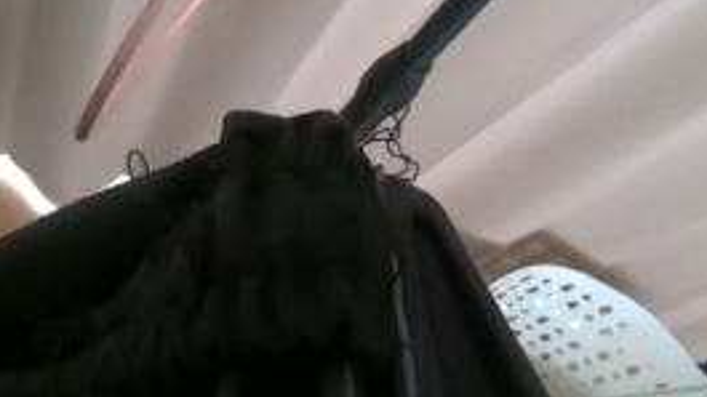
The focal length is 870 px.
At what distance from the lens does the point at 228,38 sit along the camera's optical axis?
0.920 meters

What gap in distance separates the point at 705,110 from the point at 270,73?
0.442m

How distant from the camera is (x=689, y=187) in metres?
1.068

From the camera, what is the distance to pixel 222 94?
99.4cm

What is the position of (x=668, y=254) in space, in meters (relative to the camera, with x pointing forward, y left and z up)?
(1.251, -0.445, -0.082)

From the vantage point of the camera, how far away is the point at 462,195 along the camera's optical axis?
46.42 inches

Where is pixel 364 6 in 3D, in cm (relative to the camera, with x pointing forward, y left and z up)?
(80.9, -1.0, 17.5)

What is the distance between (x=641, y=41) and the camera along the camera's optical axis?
0.826 metres

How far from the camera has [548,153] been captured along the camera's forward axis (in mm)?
1046

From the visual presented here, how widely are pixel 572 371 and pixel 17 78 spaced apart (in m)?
0.930

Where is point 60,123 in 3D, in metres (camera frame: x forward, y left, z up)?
(1.055, 0.363, 0.092)

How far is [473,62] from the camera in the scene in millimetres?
908

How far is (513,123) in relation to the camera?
0.966 metres

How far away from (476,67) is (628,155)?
0.215m

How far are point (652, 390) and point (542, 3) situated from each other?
702 mm

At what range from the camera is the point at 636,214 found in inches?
45.24

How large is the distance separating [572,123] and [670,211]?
0.776 ft
